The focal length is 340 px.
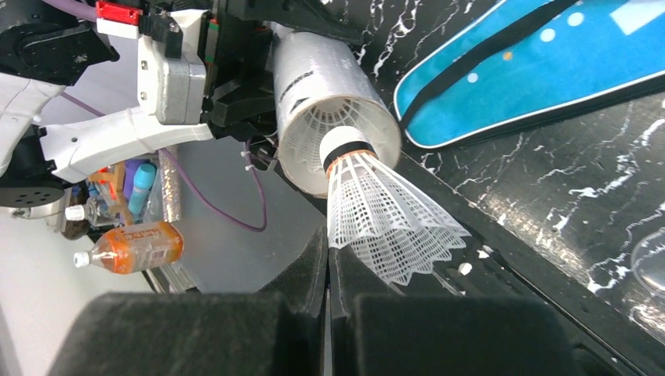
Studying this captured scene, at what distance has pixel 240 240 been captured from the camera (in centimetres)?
66.4

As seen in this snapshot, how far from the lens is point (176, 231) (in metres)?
0.79

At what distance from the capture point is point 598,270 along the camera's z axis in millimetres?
334

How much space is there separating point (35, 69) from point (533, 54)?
1.462 ft

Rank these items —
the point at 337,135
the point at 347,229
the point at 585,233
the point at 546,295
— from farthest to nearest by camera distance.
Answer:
1. the point at 546,295
2. the point at 585,233
3. the point at 337,135
4. the point at 347,229

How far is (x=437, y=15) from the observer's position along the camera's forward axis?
15.95 inches

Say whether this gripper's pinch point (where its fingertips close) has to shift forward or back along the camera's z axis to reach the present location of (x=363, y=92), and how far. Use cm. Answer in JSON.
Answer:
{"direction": "forward", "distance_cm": 2.8}

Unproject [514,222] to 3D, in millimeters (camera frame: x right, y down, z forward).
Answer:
(202, 34, 376)

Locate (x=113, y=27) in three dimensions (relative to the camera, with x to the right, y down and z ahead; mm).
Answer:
(-115, -86, 175)

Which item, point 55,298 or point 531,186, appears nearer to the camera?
point 531,186

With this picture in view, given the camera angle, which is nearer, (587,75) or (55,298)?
(587,75)

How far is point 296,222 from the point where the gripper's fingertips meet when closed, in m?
0.43

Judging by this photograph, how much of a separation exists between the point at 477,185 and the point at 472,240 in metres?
0.07

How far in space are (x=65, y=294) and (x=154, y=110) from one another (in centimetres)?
250.8

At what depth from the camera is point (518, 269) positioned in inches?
14.96

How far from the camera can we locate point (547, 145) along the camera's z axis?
35.1 centimetres

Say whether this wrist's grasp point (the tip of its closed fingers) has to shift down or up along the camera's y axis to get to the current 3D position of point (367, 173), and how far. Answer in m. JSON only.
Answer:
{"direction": "up", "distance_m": 0.028}

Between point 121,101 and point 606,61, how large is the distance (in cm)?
79.7

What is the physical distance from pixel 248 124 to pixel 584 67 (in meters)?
0.32

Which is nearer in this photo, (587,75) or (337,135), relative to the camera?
(337,135)

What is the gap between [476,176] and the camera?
0.40 metres

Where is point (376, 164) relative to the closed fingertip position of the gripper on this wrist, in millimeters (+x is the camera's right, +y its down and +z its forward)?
(21, -32, 2)

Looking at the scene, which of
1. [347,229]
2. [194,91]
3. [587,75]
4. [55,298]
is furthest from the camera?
[55,298]

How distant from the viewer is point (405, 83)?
1.365 ft

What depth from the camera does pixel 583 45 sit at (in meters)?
0.32

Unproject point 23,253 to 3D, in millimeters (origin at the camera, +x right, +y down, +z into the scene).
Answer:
(-1963, 393, 2128)

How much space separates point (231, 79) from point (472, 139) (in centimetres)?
26.5
